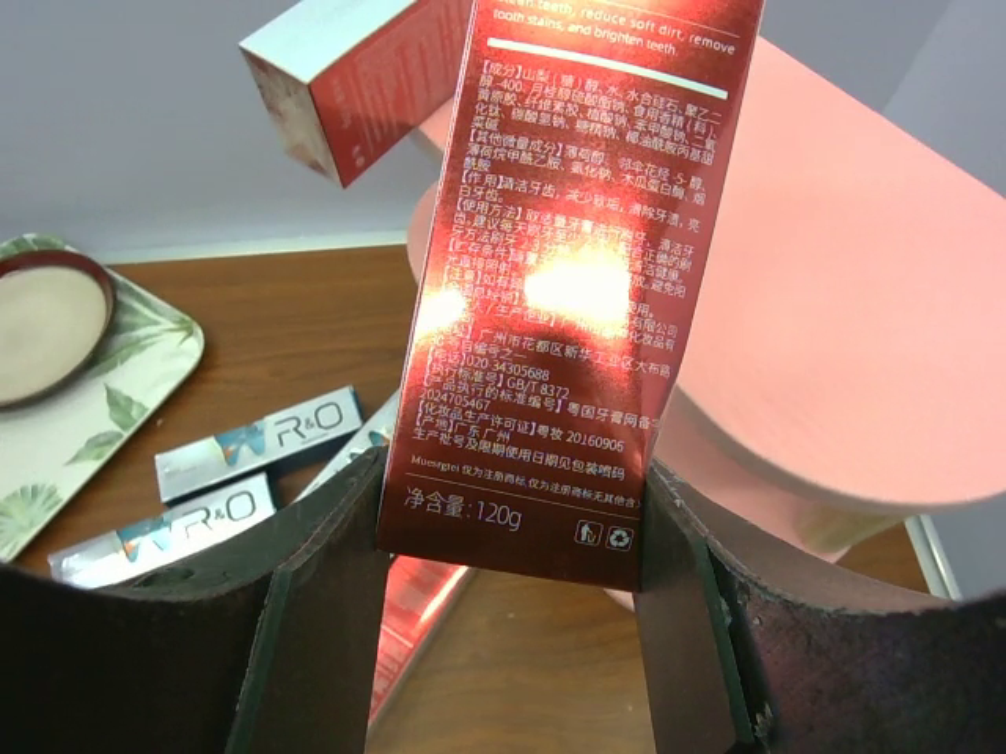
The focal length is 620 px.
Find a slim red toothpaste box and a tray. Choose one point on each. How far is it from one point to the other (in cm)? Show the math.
Slim red toothpaste box: at (599, 106), depth: about 12.1 cm
Tray: at (57, 440), depth: about 60.0 cm
Offset in the image plane: about 47.9 cm
Depth offset = 60.0 - 12.1 = 47.9 cm
Straight-line distance = sqrt(offset in the image plane^2 + depth offset^2) = sqrt(47.9^2 + 47.9^2) = 67.7 cm
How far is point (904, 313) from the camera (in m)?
0.246
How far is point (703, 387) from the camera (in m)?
0.229
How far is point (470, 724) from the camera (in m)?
0.495
